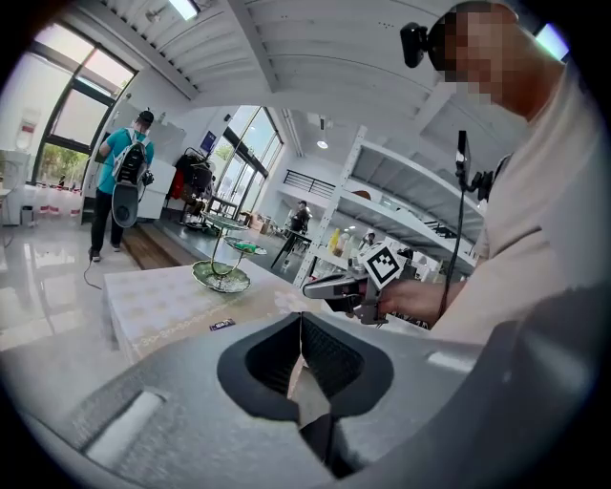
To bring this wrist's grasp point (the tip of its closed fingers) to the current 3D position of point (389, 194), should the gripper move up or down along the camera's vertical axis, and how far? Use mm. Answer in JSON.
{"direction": "up", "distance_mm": 581}

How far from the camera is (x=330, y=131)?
490.5 centimetres

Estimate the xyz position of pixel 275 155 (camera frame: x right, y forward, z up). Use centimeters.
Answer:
(-123.4, 611.3, 407.1)

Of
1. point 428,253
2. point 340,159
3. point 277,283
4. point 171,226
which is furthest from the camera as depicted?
point 340,159

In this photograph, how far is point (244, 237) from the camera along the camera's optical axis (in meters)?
4.090

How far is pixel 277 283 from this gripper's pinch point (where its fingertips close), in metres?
0.763

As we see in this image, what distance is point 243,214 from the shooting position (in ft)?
18.725

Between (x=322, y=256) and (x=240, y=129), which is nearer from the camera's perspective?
(x=322, y=256)

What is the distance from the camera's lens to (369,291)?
24.1cm

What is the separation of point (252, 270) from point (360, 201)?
802 millimetres

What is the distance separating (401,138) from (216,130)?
387.5cm

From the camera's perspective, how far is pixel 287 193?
711.9 cm

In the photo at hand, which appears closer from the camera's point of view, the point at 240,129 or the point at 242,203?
the point at 240,129

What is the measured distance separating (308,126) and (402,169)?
19.625 ft

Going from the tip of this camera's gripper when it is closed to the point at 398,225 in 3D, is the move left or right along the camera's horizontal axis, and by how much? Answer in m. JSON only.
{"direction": "right", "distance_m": 0.697}

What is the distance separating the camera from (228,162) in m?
3.917

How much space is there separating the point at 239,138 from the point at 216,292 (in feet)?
16.669

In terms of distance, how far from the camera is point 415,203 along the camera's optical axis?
1.315 m

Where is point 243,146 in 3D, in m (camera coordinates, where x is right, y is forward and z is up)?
(-1.949, 4.166, 3.225)

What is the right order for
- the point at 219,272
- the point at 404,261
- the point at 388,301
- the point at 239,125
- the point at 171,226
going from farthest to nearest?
1. the point at 239,125
2. the point at 171,226
3. the point at 404,261
4. the point at 219,272
5. the point at 388,301

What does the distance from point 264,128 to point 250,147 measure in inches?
42.56

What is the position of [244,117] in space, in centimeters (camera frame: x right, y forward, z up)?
(-179.2, 354.6, 391.8)

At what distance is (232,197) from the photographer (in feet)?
15.888

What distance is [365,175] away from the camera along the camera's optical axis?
1.312 metres

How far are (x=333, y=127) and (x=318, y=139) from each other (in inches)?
50.95

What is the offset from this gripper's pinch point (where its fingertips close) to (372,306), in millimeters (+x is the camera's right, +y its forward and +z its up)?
(131, 143, -72)

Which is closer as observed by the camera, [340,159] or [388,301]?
[388,301]
